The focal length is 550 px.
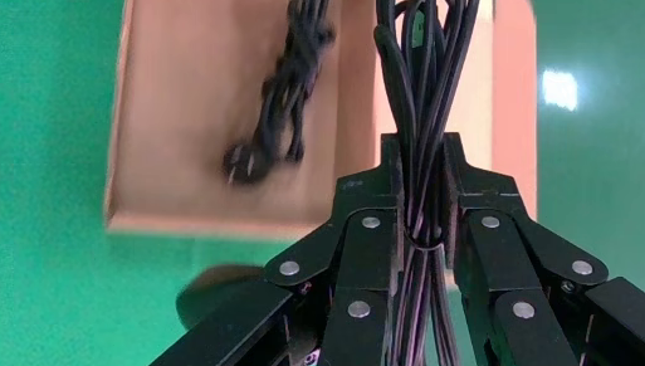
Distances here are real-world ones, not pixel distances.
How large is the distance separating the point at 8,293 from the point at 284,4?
0.895 feet

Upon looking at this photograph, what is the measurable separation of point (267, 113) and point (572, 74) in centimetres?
108.1

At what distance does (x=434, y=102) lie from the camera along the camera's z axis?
5.64 inches

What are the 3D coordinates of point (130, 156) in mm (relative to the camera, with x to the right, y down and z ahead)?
(-128, -18, 387)

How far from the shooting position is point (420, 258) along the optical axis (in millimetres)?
144

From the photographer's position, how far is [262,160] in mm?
413

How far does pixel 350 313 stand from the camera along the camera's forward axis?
9.0 centimetres

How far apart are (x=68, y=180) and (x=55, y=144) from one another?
0.98 inches

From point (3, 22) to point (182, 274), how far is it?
199 millimetres

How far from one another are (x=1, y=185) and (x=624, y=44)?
1.42 metres

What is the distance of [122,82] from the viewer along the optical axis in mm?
386

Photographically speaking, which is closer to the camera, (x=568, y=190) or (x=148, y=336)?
(x=148, y=336)

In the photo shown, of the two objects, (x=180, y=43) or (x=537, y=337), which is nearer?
(x=537, y=337)

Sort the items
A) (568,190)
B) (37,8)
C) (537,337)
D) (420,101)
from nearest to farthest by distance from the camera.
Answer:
(537,337) < (420,101) < (37,8) < (568,190)

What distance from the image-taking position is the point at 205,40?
40.9cm

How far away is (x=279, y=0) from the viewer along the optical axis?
433 millimetres

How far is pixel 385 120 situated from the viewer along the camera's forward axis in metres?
0.40

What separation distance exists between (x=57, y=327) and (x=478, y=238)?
0.34m

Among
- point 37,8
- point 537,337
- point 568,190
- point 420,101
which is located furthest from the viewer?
point 568,190

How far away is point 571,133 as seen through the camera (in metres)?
1.24

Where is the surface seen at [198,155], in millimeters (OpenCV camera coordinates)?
(-87, -20, 404)

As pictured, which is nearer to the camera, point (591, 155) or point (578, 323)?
point (578, 323)

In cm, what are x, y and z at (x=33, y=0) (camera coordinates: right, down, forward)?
(-18.6, -11.9, 37.2)
